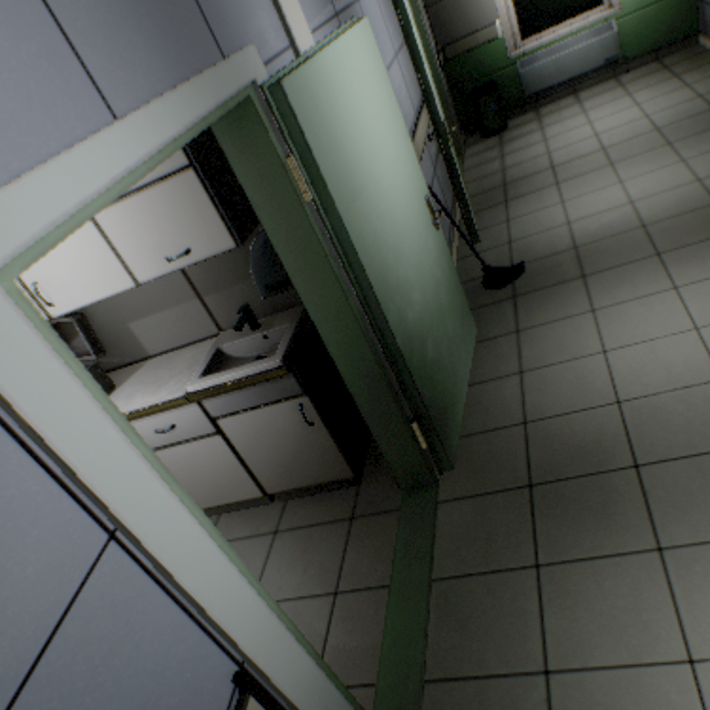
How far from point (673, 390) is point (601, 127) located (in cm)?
470

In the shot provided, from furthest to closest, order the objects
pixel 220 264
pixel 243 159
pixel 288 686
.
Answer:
pixel 220 264 > pixel 243 159 > pixel 288 686

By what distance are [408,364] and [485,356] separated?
1.32 m

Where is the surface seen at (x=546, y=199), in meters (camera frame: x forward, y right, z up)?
(5.90, 1.81, 1.42)

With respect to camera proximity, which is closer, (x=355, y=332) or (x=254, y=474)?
(x=355, y=332)

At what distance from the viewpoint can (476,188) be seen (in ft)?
22.9

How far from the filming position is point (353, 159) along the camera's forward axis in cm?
286

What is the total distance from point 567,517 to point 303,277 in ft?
5.31

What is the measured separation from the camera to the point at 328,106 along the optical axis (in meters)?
2.73

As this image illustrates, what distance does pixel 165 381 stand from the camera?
3507 millimetres

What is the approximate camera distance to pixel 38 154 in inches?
50.4

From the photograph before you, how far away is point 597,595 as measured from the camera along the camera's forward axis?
7.64ft

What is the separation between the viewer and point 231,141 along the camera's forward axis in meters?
2.42

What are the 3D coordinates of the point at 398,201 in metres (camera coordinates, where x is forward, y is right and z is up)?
(3.34, 0.24, 0.79)

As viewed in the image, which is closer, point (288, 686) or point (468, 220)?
point (288, 686)

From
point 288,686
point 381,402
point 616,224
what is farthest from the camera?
point 616,224

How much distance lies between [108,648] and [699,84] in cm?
774

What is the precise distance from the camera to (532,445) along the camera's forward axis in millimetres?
3209

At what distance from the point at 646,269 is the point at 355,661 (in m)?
3.22

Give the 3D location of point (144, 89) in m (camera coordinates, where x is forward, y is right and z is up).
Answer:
(1.71, -0.55, 0.68)

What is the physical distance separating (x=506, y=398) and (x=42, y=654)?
10.1ft

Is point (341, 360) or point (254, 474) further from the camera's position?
point (254, 474)

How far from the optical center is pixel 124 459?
118 cm
